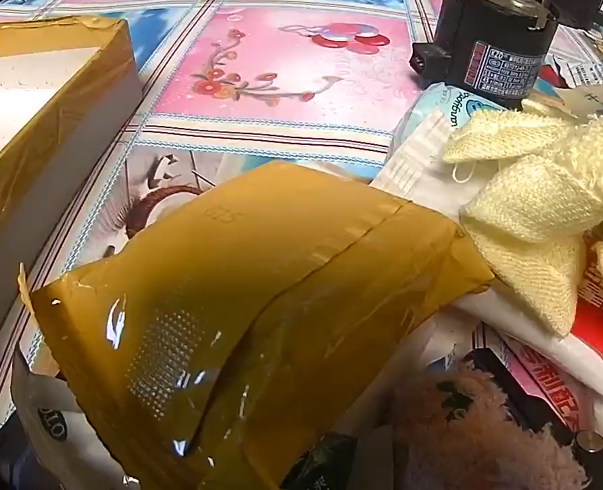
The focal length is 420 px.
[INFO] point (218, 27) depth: 220 millimetres
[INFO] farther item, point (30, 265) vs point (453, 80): point (453, 80)
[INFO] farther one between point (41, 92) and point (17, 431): point (41, 92)
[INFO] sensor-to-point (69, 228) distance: 134 millimetres
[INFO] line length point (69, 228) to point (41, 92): 101 millimetres
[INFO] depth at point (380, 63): 200 millimetres
